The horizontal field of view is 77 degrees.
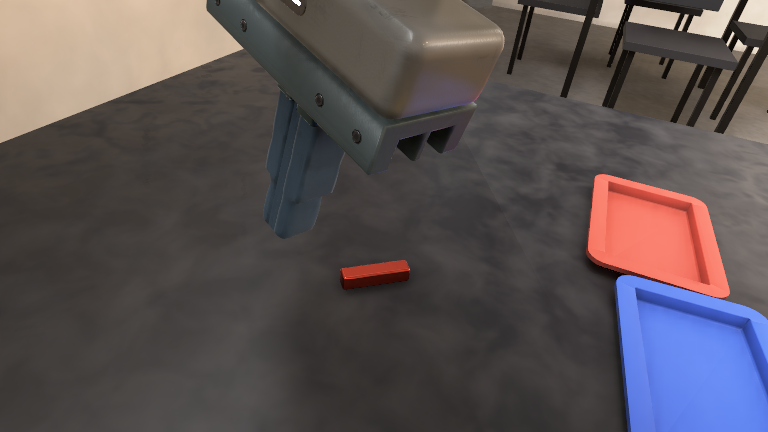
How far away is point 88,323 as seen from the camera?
0.29 m

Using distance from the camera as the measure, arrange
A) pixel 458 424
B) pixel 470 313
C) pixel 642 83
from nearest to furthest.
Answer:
pixel 458 424 → pixel 470 313 → pixel 642 83

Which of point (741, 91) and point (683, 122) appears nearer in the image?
point (741, 91)

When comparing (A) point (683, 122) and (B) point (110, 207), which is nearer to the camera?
(B) point (110, 207)

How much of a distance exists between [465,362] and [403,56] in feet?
0.72

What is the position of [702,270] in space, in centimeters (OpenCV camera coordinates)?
(25.3, 4.3, 38.1)

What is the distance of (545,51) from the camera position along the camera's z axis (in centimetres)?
374.8

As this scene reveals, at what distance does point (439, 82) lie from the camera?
14.3 centimetres

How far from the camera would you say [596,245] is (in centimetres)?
38.6

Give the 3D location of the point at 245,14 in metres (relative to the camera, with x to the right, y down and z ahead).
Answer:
(-0.052, -0.075, 0.179)

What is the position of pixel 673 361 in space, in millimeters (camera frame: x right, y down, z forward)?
(187, 94, 309)

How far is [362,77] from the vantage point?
142 millimetres

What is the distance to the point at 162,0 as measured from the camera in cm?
178.5

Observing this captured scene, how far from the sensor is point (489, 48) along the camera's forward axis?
14.9 cm

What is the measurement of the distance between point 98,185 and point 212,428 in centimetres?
26.5

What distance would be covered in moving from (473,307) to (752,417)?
0.562ft

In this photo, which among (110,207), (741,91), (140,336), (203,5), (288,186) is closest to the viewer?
(288,186)

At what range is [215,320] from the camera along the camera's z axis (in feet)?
1.00

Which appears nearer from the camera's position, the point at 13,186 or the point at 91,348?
the point at 91,348

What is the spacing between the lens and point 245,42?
0.18 metres

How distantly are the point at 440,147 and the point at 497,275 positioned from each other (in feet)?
0.70

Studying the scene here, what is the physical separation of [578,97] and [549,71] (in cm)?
46.4

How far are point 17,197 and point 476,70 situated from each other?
40.4 centimetres
